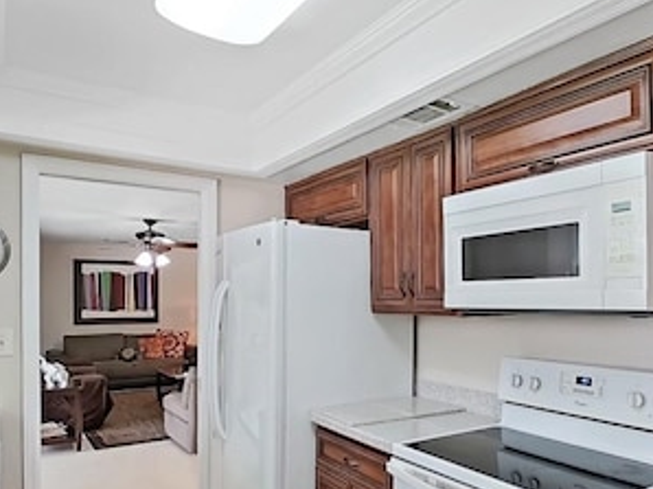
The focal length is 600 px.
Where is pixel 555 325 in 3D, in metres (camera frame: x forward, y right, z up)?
(2.19, 0.87, -0.31)

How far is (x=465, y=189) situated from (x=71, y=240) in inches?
306

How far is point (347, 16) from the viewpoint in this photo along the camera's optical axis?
7.23 ft

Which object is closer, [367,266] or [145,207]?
[367,266]

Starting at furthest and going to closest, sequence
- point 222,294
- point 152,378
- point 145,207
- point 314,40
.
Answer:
point 152,378
point 145,207
point 222,294
point 314,40

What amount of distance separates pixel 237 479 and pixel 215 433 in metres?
0.32

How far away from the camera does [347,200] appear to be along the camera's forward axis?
2972 millimetres

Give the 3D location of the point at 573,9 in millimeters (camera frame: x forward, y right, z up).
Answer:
(1593, 644, 594)

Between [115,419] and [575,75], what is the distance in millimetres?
6231

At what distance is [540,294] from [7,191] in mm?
2377

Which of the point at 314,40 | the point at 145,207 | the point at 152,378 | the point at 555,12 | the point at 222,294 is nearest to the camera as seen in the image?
the point at 555,12

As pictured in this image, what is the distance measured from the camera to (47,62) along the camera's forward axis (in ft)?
8.79

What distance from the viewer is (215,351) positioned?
9.77ft

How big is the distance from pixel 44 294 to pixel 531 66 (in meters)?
8.20

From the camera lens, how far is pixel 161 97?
3.06m

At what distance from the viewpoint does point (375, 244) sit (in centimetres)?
274

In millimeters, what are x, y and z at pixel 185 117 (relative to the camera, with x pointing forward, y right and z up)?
(3160, -694, 613)

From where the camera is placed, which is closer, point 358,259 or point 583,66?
point 583,66

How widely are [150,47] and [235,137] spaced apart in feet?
2.74

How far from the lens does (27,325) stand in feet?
9.27

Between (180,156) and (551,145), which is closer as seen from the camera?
(551,145)

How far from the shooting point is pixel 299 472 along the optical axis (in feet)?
8.33

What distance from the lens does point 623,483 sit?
5.00 feet
